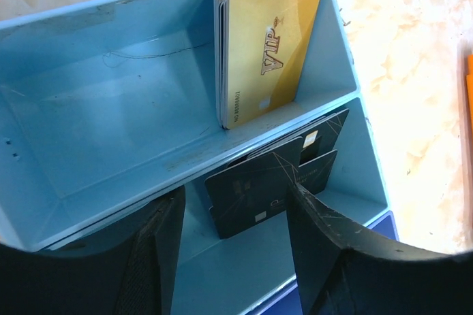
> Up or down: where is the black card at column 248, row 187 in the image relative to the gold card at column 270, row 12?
Down
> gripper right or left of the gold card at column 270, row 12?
Left
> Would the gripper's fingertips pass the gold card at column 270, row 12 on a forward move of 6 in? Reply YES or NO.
YES
